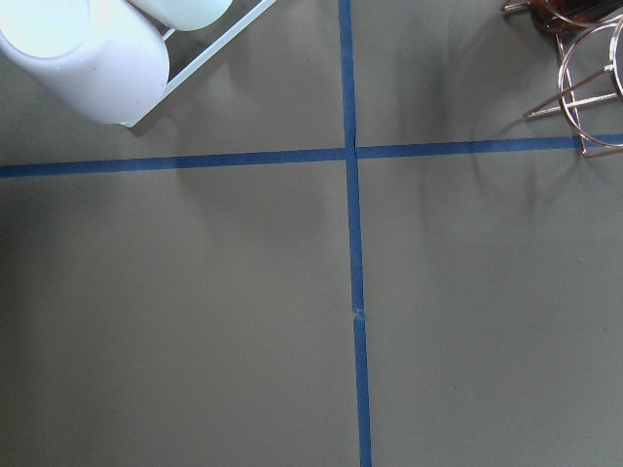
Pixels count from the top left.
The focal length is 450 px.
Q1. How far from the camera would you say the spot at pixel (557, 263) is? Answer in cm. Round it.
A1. 38 cm

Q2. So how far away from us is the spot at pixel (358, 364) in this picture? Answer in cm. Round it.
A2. 38 cm

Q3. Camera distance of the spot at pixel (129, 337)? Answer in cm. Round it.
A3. 38 cm

